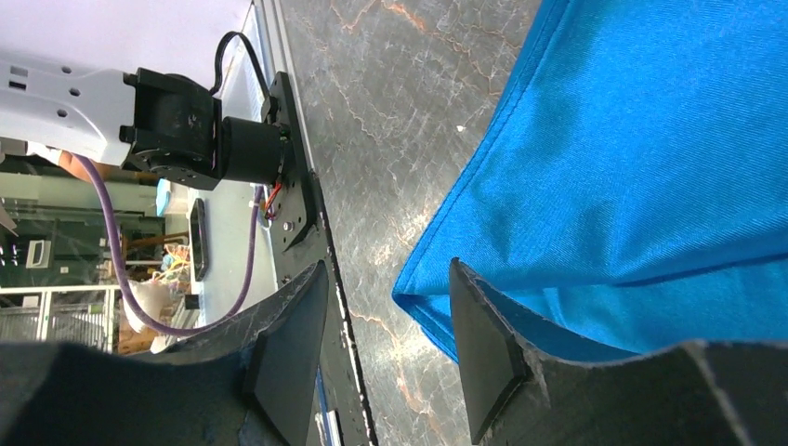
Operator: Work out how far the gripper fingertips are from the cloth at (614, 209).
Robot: 86 mm
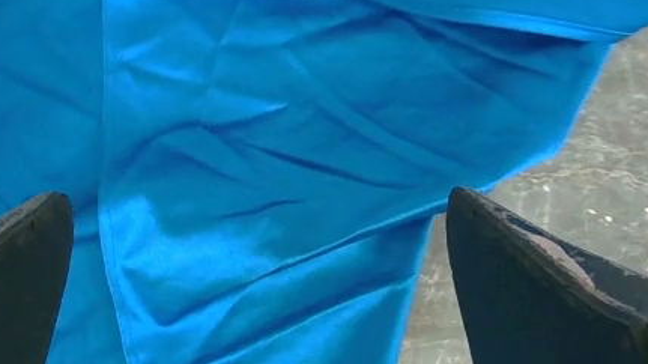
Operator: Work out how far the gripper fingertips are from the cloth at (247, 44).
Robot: 207 mm
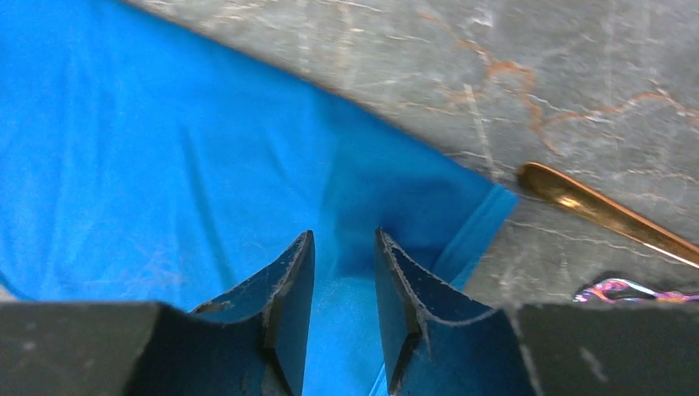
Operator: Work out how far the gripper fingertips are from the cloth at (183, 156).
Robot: 104 mm
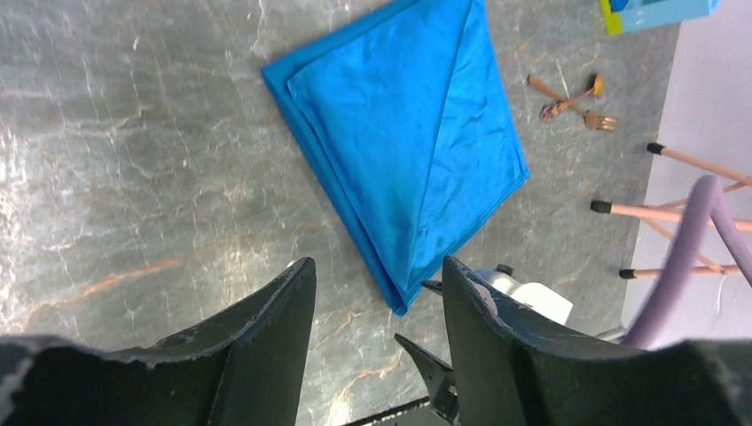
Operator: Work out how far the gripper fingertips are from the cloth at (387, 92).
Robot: 212 mm
